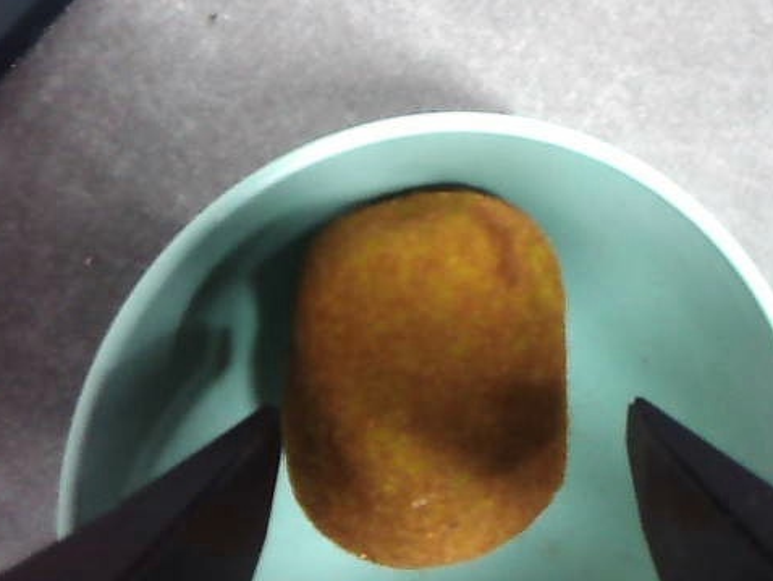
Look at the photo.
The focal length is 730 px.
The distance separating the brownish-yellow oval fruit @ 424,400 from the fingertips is 0.010 m.
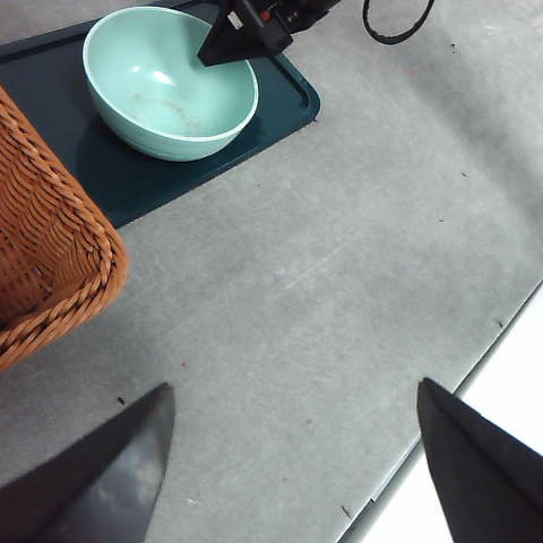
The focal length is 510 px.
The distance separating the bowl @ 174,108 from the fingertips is 0.353 m.
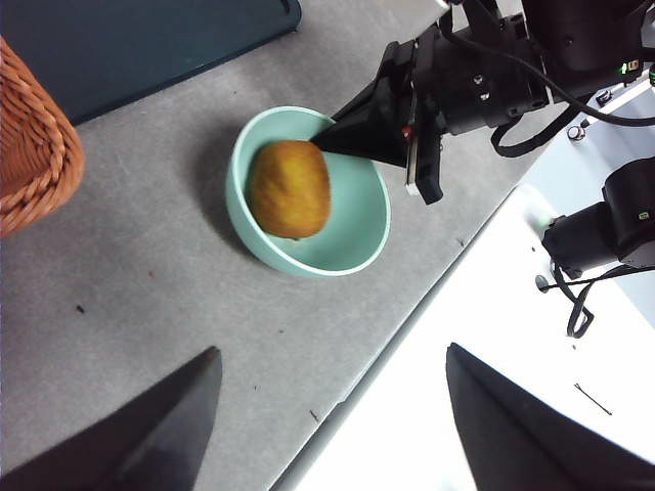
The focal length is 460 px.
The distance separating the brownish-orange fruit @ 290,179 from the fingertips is 0.202 m.
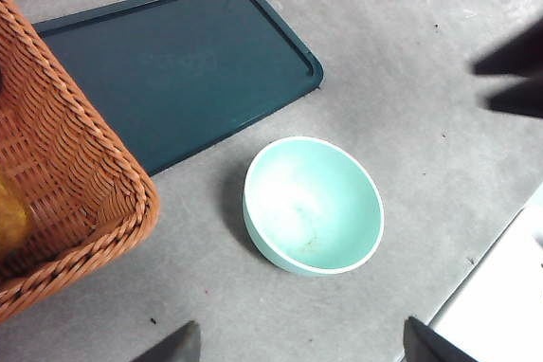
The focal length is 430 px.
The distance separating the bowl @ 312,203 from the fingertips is 0.289 m.
